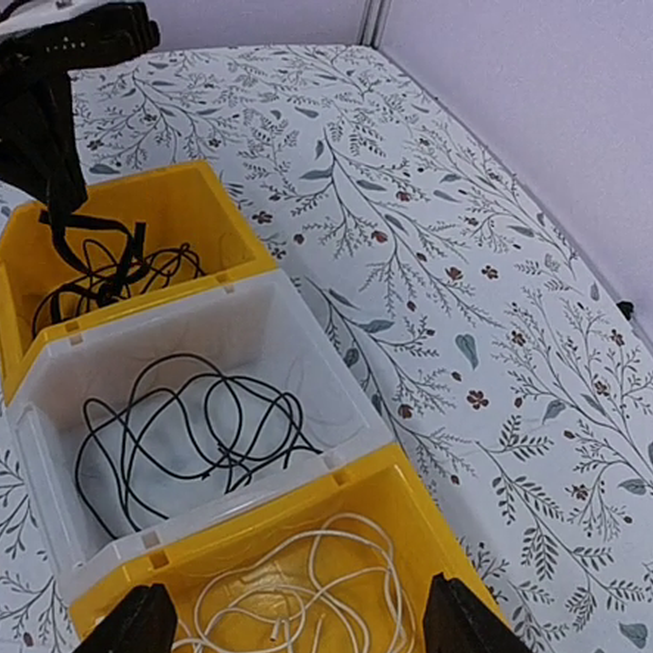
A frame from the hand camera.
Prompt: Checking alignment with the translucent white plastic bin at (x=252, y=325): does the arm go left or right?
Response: left

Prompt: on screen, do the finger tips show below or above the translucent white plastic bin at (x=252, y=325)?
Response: below

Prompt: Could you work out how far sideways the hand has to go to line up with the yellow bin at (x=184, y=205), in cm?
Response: 7.7 cm left

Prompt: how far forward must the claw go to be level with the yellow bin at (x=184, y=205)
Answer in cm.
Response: about 30.6 cm

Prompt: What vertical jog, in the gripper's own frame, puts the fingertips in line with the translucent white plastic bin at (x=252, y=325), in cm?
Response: 2.6 cm down

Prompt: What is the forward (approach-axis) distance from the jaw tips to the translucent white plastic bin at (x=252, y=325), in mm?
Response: about 216 mm

